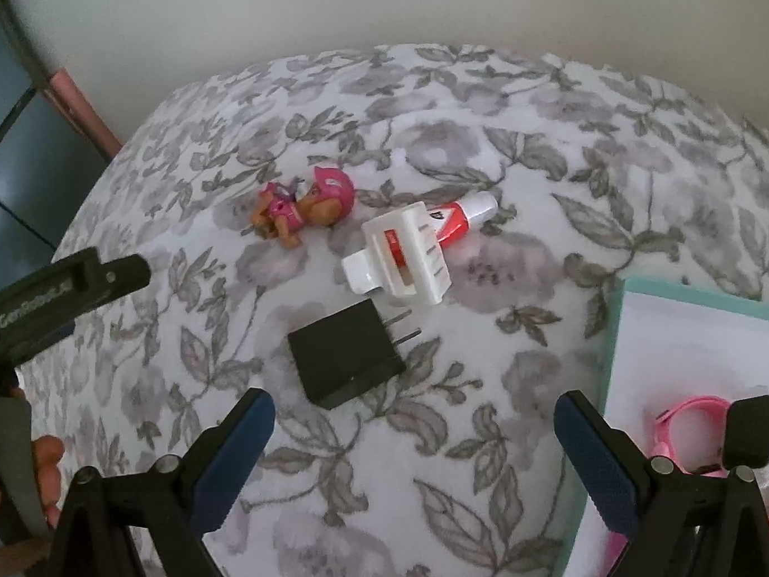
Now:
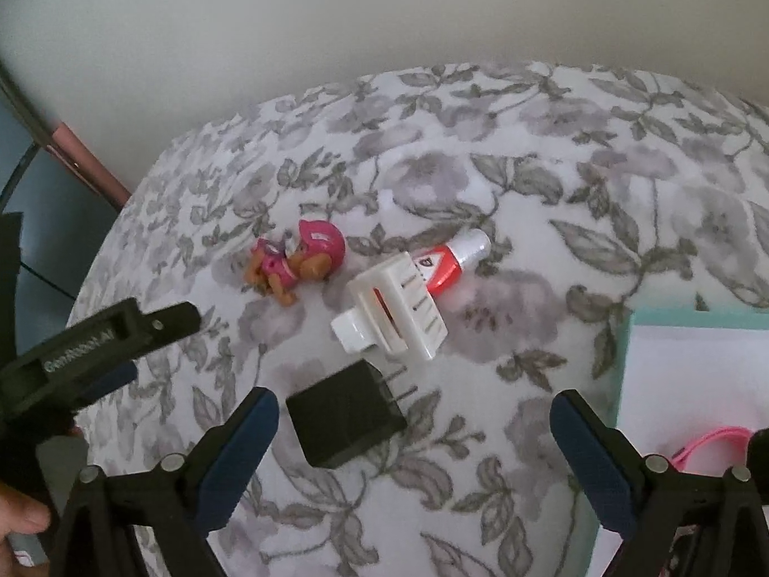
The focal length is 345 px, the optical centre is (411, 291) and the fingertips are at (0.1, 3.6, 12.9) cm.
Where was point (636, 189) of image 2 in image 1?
[634, 177]
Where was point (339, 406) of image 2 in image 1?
[337, 347]
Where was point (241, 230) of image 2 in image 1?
[245, 176]
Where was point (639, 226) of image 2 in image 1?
[634, 209]
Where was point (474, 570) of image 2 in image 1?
[465, 520]
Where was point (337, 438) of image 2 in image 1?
[334, 378]
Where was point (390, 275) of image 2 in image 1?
[409, 218]
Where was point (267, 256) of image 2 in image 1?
[276, 198]
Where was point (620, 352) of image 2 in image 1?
[612, 318]
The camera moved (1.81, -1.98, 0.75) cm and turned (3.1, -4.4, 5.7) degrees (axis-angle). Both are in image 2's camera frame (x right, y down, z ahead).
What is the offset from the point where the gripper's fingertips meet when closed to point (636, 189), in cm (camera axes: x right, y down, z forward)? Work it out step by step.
Same point in image 1: (634, 177)
Lens distortion: too large to triangulate
Depth ≈ 17.8 cm
Right of the camera ≈ 14.3 cm
Down from the camera ≈ -6.5 cm
From the fingertips = (right, down, depth) - fingertips = (14.3, -6.5, 17.8) - (0.1, 3.6, 12.9) = (14.2, -10.1, 4.9) cm
Between the fingers? no
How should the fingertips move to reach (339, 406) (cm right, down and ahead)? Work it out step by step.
Same point in image 1: (337, 347)
Lens distortion: too large to triangulate
Depth ≈ 16.4 cm
Right of the camera ≈ -3.6 cm
Down from the camera ≈ 5.8 cm
From the fingertips = (right, down, depth) - fingertips = (-3.6, 5.8, 16.4) - (0.1, 3.6, 12.9) = (-3.7, 2.2, 3.5) cm
Between the fingers? no
